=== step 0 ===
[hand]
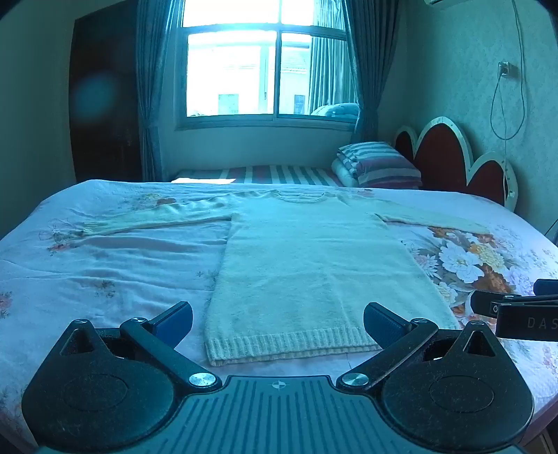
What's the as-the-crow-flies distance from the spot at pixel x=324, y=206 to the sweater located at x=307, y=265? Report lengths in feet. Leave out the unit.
0.9
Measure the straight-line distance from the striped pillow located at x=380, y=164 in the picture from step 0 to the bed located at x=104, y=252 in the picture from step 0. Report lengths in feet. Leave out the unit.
5.5
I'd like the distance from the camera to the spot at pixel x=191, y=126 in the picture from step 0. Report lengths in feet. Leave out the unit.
6.7
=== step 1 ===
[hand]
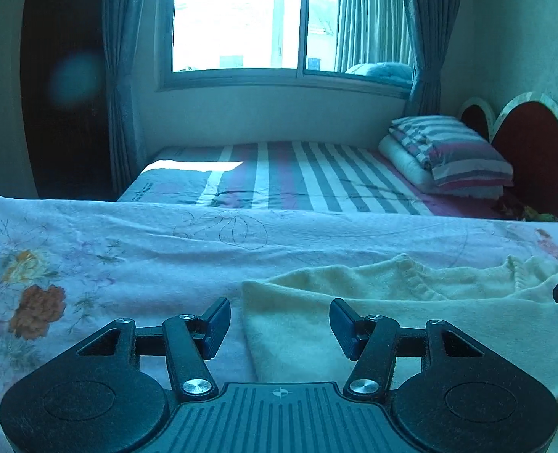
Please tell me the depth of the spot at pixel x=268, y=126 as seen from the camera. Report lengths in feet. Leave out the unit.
5.5
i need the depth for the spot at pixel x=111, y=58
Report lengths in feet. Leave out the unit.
4.0
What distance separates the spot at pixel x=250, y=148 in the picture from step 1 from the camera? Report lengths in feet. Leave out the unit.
5.2
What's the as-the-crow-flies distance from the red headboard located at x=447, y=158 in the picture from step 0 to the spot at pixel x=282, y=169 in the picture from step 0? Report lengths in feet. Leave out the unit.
4.4
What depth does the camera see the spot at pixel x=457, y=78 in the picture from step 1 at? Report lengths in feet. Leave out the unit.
4.9
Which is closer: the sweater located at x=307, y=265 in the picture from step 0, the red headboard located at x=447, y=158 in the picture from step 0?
sweater
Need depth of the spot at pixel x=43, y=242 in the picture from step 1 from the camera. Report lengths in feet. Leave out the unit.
0.9
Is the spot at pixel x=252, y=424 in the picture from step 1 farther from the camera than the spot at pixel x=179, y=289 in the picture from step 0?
No.
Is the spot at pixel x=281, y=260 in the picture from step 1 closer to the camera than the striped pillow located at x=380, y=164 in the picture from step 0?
Yes.
